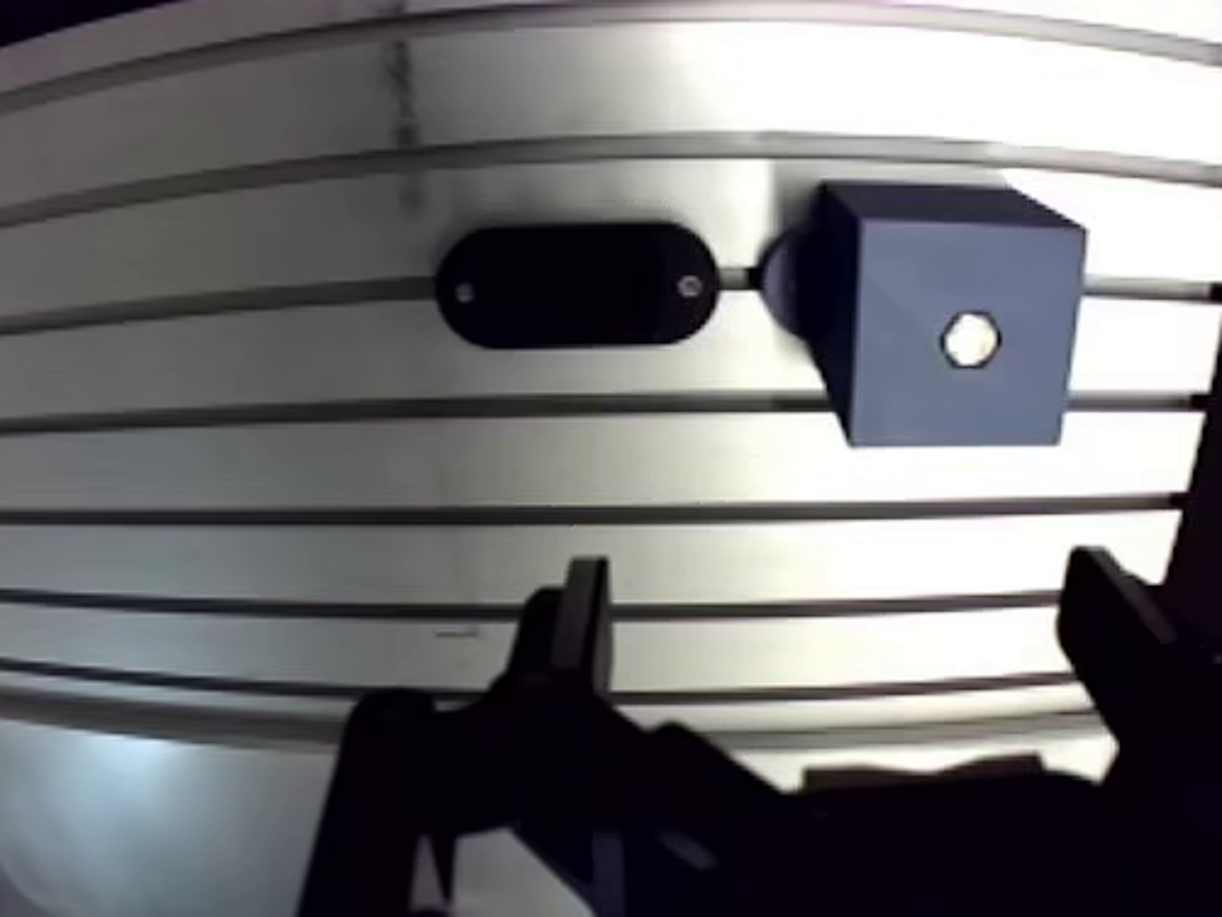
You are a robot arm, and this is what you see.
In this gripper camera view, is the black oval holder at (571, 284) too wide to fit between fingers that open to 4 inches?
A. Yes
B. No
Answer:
B
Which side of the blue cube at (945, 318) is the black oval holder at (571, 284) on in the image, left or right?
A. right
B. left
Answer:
B
